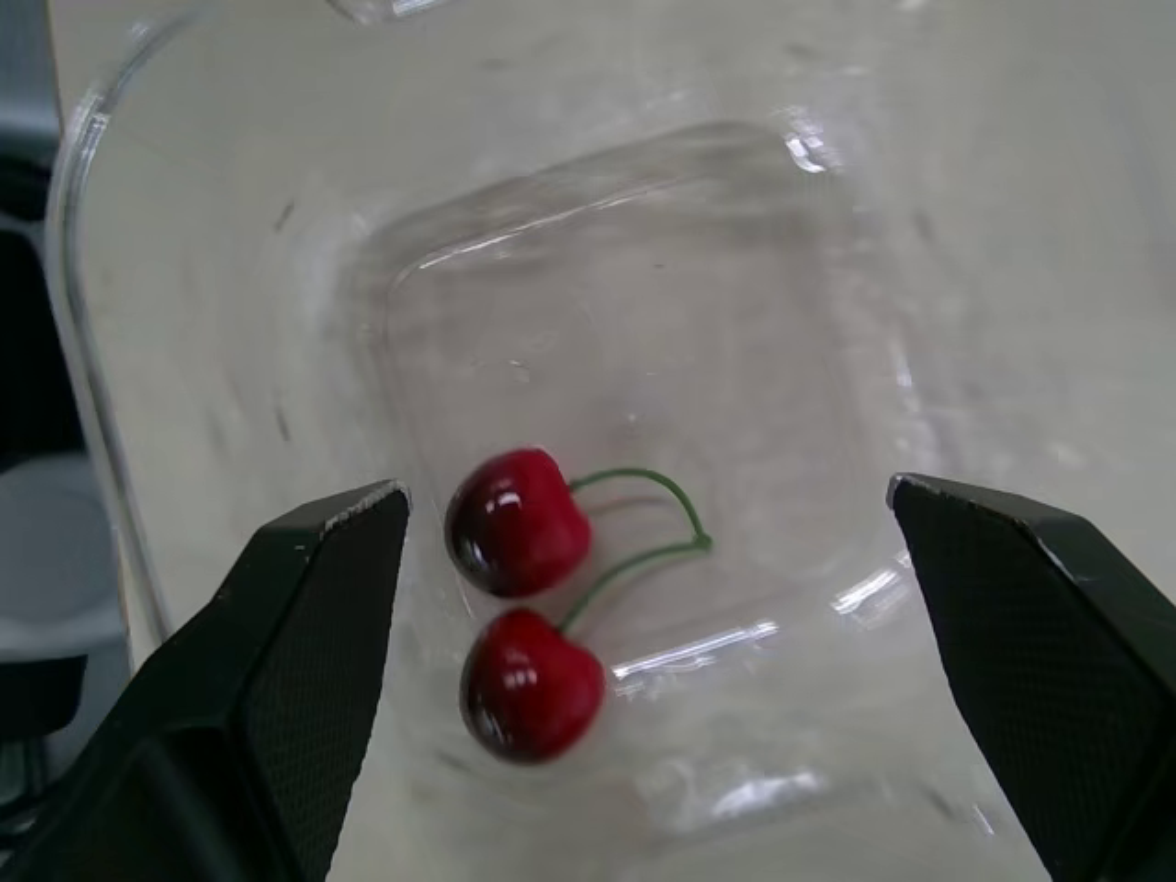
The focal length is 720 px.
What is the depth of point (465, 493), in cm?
15.8
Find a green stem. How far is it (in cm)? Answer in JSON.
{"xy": [701, 542], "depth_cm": 17.4}
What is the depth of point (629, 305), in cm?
17.4
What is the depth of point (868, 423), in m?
0.17
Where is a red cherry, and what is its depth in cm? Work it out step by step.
Position in the image: (533, 688)
Edges: (470, 651), (583, 733)
Size in pixels = √((583 − 470)² + (733 − 651)²) = 140 px
Physical size ≈ 3.1 cm
Depth = focal length × physical size / size in pixels = 720 × 3.1 / 140 = 15.9 cm
